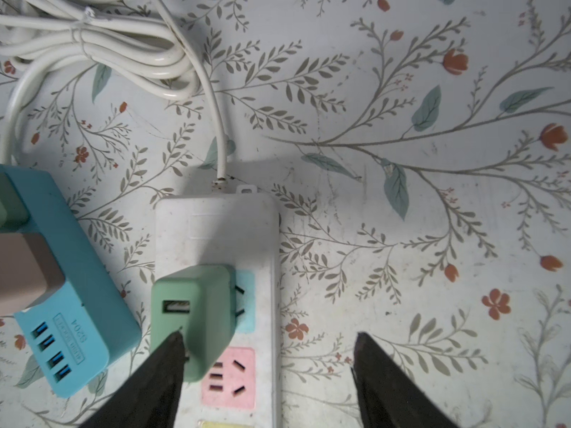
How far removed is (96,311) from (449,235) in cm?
24.1

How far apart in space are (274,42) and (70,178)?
194 mm

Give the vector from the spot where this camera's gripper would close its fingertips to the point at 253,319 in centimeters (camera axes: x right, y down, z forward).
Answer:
(-1.2, 1.0, 4.8)

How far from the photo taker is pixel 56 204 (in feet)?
0.58

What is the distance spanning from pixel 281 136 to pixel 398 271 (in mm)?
120

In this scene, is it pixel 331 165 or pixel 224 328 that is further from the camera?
pixel 331 165

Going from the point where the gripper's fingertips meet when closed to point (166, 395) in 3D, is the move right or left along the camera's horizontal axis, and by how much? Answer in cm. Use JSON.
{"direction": "left", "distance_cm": 2.9}

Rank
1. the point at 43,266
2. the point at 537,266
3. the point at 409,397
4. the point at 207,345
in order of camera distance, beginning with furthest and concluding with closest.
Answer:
the point at 537,266 > the point at 43,266 > the point at 207,345 > the point at 409,397

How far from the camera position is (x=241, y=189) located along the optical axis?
0.560 ft

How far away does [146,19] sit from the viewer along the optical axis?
0.531 feet

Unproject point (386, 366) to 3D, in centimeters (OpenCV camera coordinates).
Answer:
(3.2, 4.5, 7.9)

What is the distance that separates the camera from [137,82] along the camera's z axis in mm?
165

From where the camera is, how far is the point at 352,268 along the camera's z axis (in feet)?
0.56

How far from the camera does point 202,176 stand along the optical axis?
7.02 inches

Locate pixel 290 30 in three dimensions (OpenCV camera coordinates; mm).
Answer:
(3, -128, 176)

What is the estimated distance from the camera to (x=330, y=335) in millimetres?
169

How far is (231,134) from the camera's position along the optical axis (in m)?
0.18

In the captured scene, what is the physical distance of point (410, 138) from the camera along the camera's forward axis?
16.9 cm

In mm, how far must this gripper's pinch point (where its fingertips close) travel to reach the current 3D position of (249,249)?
58

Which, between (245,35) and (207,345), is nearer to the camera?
(207,345)

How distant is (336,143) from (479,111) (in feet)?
0.31

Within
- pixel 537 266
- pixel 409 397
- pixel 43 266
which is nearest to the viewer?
pixel 409 397

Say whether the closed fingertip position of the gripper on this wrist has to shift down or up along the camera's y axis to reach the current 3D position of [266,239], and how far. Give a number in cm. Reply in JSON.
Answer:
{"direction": "up", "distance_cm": 3.4}

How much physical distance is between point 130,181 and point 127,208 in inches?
0.80

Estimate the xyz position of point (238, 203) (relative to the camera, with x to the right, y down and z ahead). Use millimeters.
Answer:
(-30, -6, 145)

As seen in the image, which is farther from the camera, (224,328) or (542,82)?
(542,82)

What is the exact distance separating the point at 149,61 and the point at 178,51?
0.068 feet
